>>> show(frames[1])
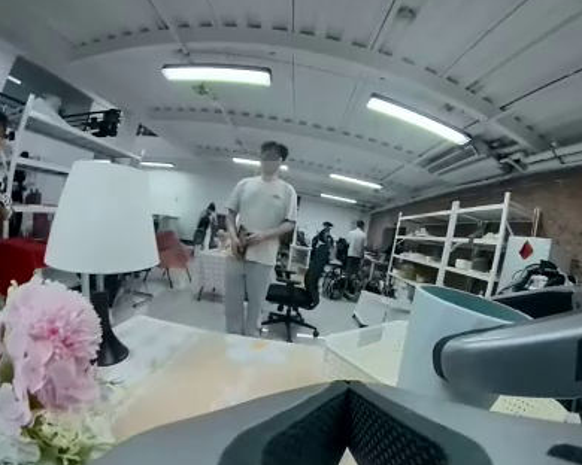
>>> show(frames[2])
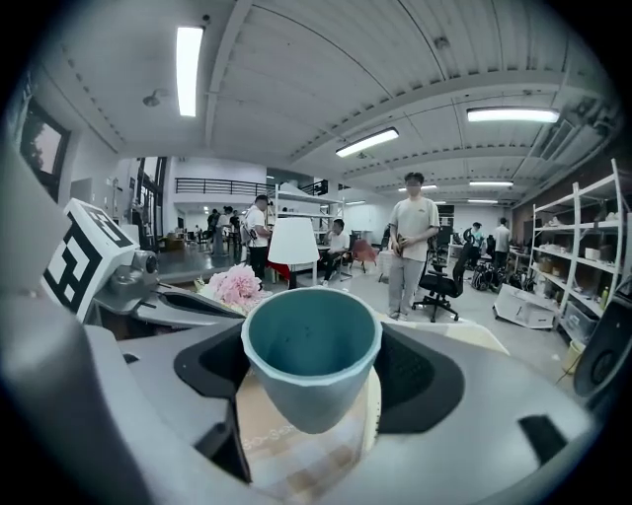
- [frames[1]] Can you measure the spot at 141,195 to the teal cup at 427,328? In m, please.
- 0.47 m
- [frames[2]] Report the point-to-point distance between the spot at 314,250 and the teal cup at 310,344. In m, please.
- 0.48 m
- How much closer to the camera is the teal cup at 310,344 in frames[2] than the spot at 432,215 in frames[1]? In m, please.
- 3.10 m
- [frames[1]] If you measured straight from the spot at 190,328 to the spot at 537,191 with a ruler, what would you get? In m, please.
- 3.62 m
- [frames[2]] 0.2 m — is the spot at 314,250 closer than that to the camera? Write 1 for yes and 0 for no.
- 0
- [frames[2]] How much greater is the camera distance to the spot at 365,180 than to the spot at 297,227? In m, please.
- 4.42 m
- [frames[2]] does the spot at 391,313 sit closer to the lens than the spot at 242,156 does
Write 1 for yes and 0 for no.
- 1
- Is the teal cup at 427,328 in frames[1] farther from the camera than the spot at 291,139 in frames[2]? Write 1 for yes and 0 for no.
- 0
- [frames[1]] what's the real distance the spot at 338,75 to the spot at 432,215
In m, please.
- 2.47 m
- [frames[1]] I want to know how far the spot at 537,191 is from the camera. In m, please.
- 1.80 m
